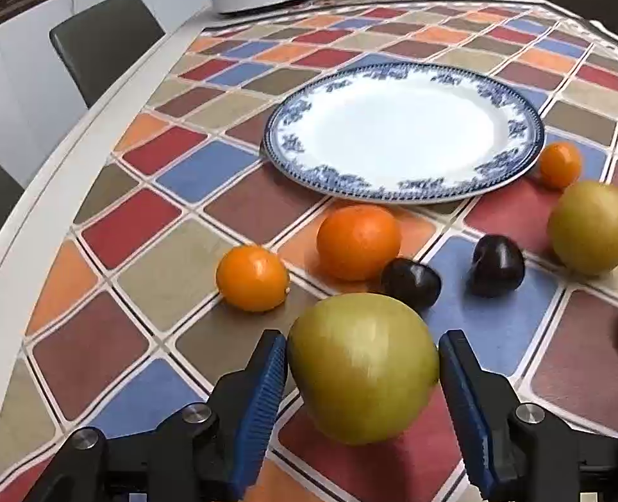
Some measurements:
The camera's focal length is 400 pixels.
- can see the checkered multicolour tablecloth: True.
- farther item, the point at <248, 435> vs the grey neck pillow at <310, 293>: Not in the image.
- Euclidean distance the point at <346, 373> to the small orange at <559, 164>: 0.205 meters.
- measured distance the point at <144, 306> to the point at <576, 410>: 0.230 meters.
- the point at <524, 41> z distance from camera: 0.431 meters.
